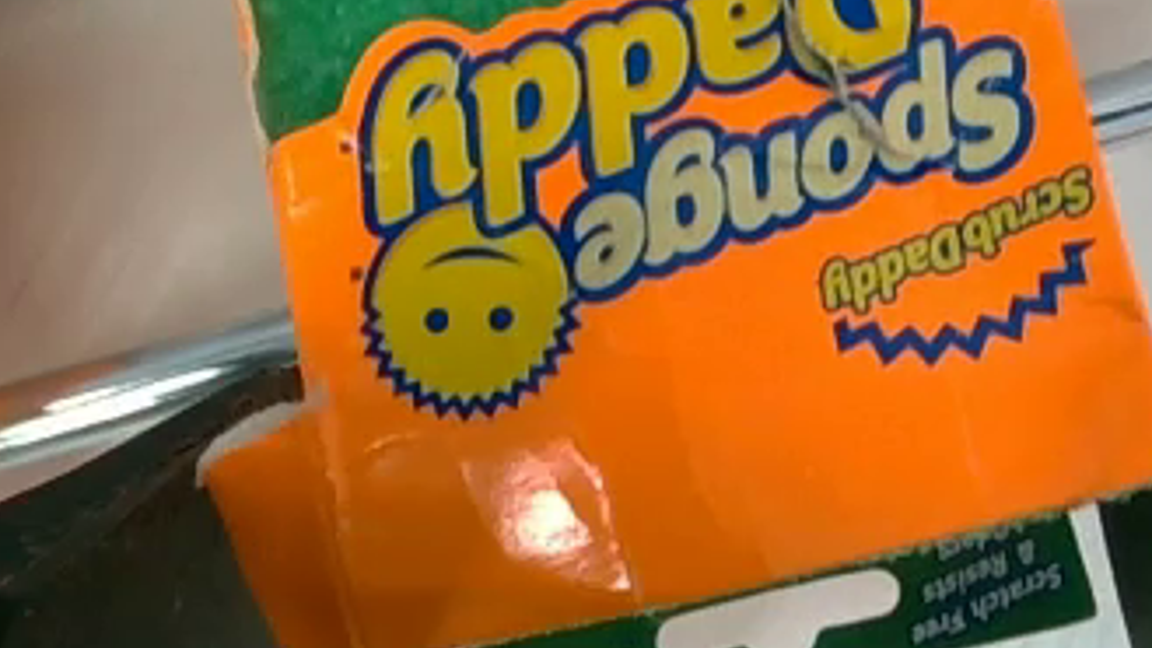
Question: Please determine how far apart the rod located at (61,415) and the orange pack located at (716,274) are.
[A] 5.5 centimetres
[B] 9.6 centimetres
Answer: [B] 9.6 centimetres

Question: Which is farther out, the rod located at (61,415) or the orange pack located at (716,274)?
[A] the orange pack
[B] the rod
Answer: [B] the rod

Question: Find the true width of the orange pack located at (716,274).
[A] 6.3 centimetres
[B] 25.4 centimetres
[C] 12.7 centimetres
Answer: [A] 6.3 centimetres

